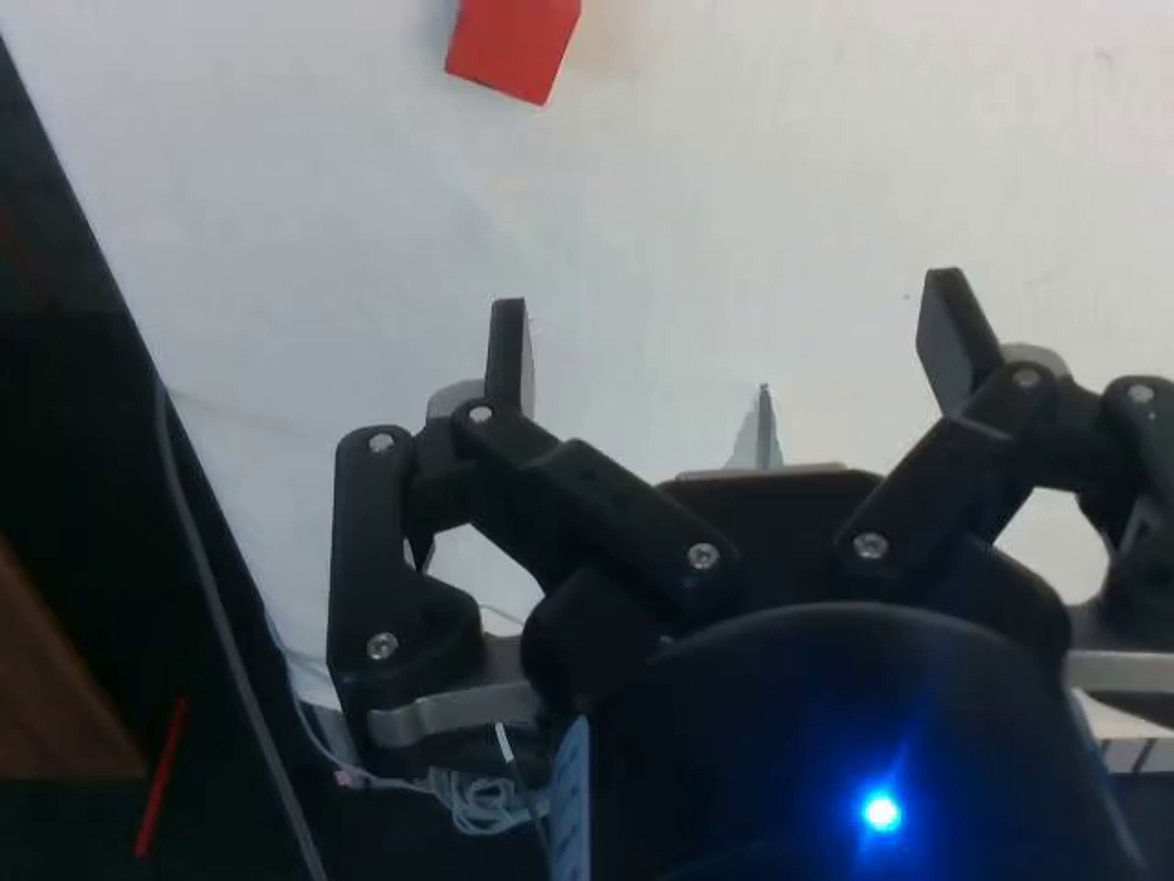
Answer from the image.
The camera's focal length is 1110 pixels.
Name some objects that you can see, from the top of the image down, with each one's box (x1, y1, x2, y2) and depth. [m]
- red block: [446, 0, 581, 105]; 0.497 m
- coiled white cable: [266, 615, 548, 837]; 1.068 m
- red stick: [134, 697, 187, 859]; 1.161 m

